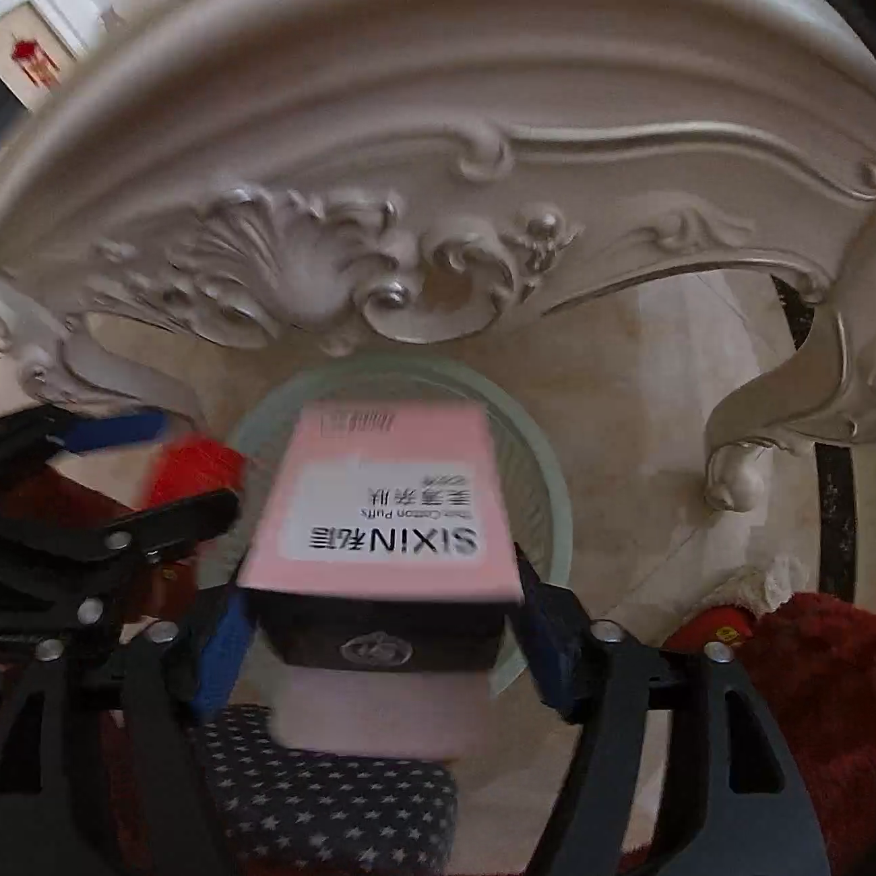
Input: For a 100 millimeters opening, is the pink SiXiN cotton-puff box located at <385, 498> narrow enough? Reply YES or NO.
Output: YES.
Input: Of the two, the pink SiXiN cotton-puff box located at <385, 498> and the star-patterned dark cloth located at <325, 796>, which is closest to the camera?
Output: The pink SiXiN cotton-puff box.
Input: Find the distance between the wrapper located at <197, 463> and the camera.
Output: ~17.6 centimeters.
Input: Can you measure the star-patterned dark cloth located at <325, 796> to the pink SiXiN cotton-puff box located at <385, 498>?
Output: ~22.2 centimeters.
